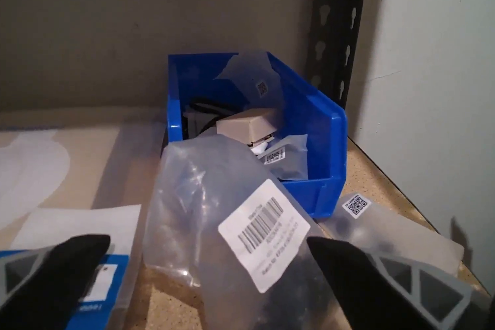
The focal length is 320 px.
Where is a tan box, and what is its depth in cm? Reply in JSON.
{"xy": [248, 126], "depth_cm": 24.2}
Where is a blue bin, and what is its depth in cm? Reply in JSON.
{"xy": [312, 115], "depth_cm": 21.3}
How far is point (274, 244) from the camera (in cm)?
12.8
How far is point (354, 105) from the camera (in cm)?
39.8
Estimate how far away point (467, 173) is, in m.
0.470
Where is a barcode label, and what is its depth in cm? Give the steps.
Location: (266, 231)
Edges: (240, 206), (290, 262)
Apparent size = √((290 − 240)² + (262 − 206)²) = 75 px
True size ≈ 3.0 cm
Distance = focal length × true size ÷ apparent size = 320 × 3.0 ÷ 75 = 12.8 cm
